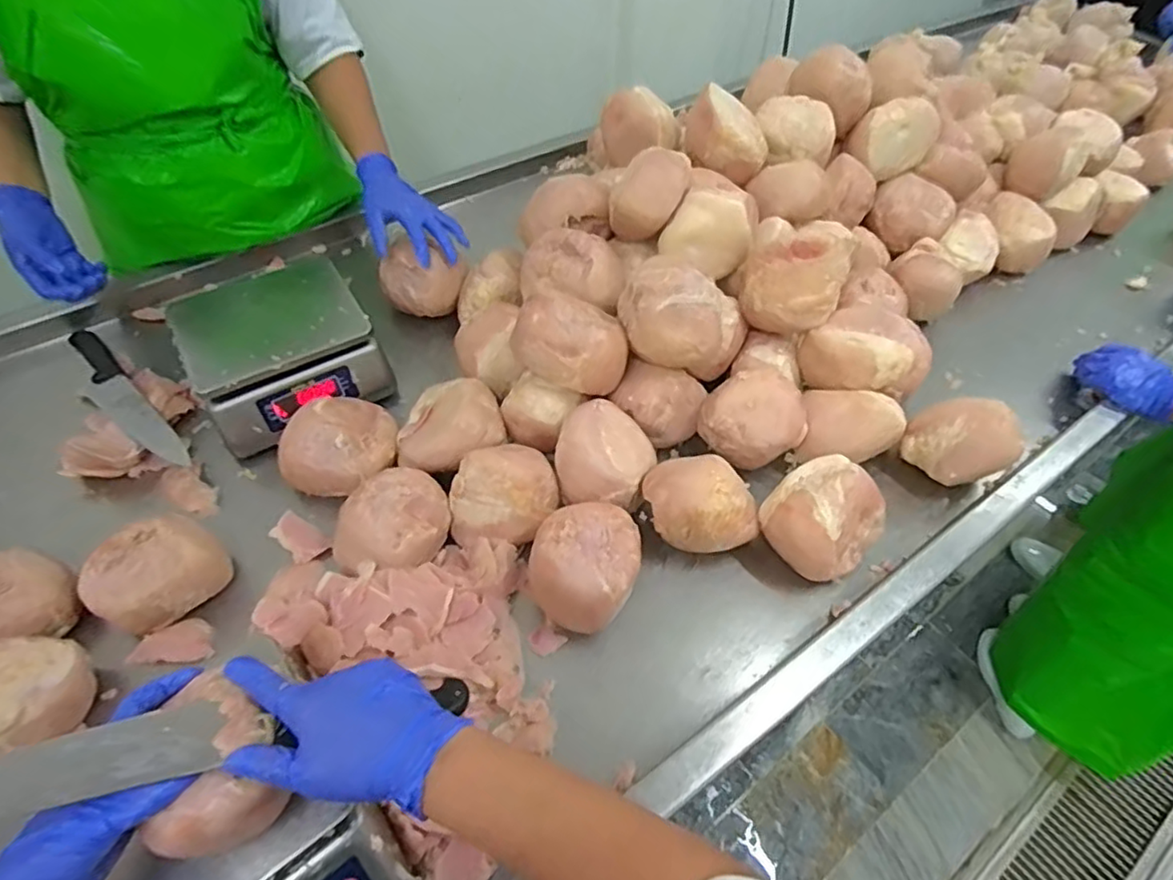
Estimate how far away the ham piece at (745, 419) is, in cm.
78.5
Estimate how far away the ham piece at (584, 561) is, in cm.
68.4
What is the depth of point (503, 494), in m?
0.681
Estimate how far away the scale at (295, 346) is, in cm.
84.8
